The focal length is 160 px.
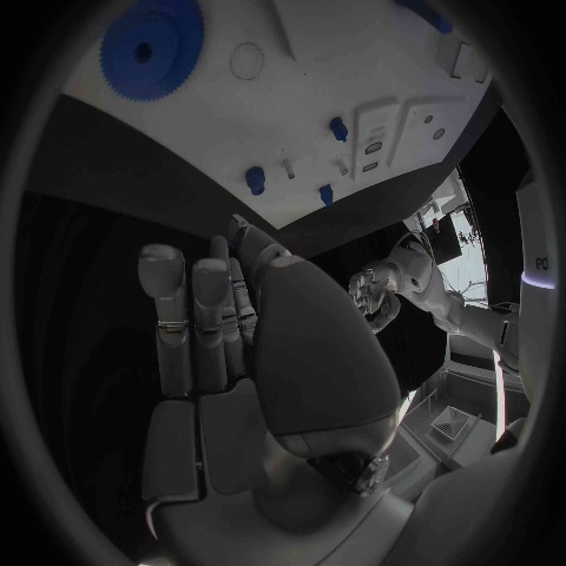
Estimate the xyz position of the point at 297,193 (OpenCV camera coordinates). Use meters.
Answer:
(0.031, -0.111, 0.234)

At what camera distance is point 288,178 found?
19.5 centimetres

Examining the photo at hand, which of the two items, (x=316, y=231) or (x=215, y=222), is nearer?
(x=215, y=222)

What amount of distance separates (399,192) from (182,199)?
447mm

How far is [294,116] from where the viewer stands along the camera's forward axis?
0.373ft

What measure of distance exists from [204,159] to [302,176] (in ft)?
0.417

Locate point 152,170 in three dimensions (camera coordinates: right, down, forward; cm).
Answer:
(-12.0, -8.6, 11.1)

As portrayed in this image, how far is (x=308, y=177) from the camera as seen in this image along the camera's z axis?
203 mm

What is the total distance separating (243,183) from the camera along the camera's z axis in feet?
0.589

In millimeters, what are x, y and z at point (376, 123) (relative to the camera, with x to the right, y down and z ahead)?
(106, -137, 119)

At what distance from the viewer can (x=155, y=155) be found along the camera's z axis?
99 mm

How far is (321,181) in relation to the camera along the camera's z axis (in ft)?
0.711

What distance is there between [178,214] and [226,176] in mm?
83

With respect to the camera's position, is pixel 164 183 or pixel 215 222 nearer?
pixel 164 183

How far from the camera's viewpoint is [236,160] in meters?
0.144

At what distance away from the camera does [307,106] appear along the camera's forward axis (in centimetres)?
10.6

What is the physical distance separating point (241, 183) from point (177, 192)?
3.01 inches

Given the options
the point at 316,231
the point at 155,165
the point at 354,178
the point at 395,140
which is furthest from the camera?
the point at 316,231

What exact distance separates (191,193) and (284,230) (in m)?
0.224

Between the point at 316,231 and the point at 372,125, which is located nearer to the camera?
the point at 372,125

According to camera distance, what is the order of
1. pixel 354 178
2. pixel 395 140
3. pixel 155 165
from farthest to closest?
pixel 354 178
pixel 395 140
pixel 155 165

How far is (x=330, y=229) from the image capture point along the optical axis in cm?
43.0

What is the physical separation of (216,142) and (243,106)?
0.036 m
